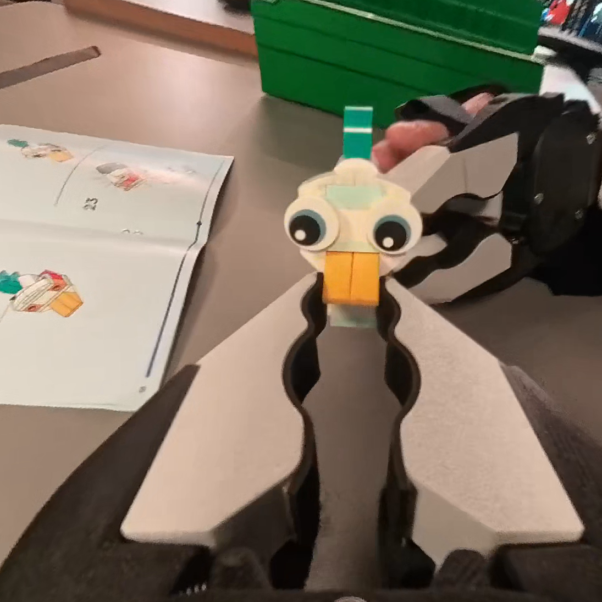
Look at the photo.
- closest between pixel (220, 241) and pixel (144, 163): pixel (220, 241)
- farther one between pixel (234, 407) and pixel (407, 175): pixel (407, 175)
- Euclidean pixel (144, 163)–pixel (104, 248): 0.100 metres
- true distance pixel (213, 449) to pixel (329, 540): 0.106 metres
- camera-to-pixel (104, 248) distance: 0.265 metres
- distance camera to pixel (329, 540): 0.158 metres
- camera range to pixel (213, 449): 0.077 metres
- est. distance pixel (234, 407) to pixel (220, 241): 0.218 metres
